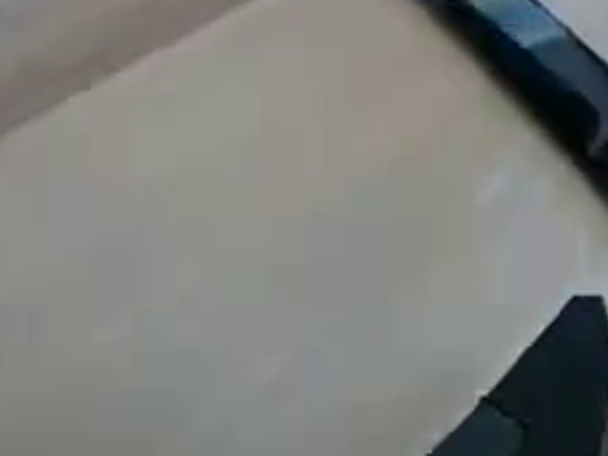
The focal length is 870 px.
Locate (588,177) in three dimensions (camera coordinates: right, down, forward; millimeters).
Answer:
(43, -8, 128)

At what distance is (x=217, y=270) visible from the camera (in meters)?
0.109

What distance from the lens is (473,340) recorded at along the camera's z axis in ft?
0.379

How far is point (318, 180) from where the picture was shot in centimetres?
11.6

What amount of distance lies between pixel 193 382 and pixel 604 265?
0.060 meters

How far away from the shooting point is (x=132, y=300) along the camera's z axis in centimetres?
10.6

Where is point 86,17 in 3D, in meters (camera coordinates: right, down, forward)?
(-0.026, -0.026, 0.115)

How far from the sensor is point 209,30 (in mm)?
118

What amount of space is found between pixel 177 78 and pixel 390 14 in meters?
0.032

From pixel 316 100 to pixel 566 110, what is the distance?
3.9cm

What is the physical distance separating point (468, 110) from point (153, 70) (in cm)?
4.3

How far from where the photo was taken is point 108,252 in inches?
4.22

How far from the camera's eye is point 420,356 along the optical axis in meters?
0.113

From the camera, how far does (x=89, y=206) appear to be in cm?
10.8

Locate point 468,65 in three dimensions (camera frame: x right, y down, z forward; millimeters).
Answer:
(24, -24, 128)

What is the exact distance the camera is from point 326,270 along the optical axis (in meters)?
0.113

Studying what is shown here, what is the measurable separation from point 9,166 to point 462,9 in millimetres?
64
